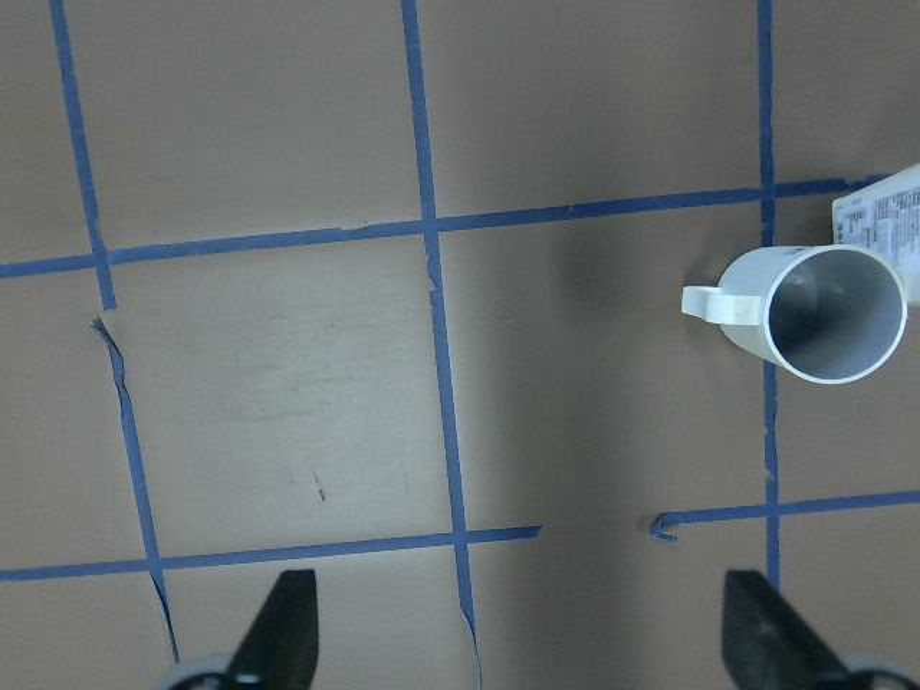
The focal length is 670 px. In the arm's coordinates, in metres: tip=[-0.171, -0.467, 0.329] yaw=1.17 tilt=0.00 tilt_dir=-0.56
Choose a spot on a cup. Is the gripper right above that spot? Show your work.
Cup: at (815, 309)
Where the gripper would land: (484, 372)
Gap right in the image ≈ 0.238 m
Gap up in the image ≈ 0.041 m
Image right, in the arm's axes = (cos(yaw), sin(yaw)) = (cos(1.17), sin(1.17)) = (0.390, 0.921)
Image up, in the arm's axes = (-sin(yaw), cos(yaw)) = (-0.921, 0.390)
Move = gap right × image right + gap up × image up = 0.238 × (0.390, 0.921) + 0.041 × (-0.921, 0.390) = (0.055, 0.235) m
Target = tip + move = (-0.171, -0.467) + (0.055, 0.235) = (-0.116, -0.232) m
Distance to move = √(0.055² + 0.235²) = 0.241 m
Lined up (within 0.02 m)? 0.241 ≥ 0.02, so no
